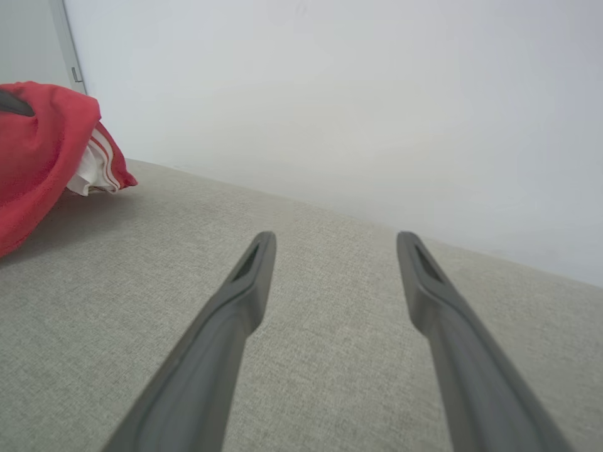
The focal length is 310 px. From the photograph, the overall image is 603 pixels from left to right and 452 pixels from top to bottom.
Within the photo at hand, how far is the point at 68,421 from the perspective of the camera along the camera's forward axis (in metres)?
0.17

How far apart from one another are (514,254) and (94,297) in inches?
22.14

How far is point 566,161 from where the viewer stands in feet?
1.29

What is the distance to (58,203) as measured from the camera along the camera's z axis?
37.1cm

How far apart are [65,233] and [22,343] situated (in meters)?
0.14

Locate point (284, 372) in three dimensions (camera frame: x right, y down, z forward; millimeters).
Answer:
(-10, 90, 190)

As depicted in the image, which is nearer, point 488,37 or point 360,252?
point 360,252

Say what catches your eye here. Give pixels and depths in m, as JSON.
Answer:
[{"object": "pale wall", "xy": [402, 94], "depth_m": 0.463}, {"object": "garment", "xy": [0, 170], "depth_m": 0.259}, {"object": "white striped sleeve", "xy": [96, 169], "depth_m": 0.318}]

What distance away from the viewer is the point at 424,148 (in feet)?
1.57

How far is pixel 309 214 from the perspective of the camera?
394 millimetres

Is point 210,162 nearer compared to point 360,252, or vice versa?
point 360,252

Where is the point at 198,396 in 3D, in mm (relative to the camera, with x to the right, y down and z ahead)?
(-20, 34, 62)

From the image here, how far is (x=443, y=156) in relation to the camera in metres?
0.47

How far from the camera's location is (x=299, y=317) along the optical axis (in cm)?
23.0

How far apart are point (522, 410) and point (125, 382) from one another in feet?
0.67

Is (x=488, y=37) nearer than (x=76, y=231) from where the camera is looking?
No

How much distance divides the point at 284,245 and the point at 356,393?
165mm

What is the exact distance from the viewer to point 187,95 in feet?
2.21
